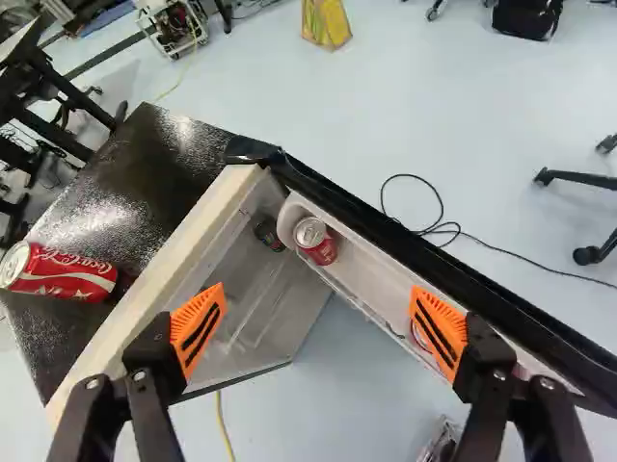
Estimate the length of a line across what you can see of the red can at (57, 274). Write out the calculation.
True size ≈ 5.7 cm
Edges: (55, 296), (61, 252)
Size in the image = √((61 − 55)² + (296 − 252)²) = 44 px
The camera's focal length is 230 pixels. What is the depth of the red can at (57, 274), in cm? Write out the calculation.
Depth = focal length × true size ÷ size in the image = 230 × 5.7 ÷ 44 = 29.8 cm
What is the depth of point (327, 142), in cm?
139.8
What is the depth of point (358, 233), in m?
0.290
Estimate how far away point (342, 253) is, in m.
0.408
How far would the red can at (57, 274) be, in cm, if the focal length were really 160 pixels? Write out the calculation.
Depth = focal length × true size ÷ size in the image = 160 × 5.7 ÷ 44 = 20.7 cm
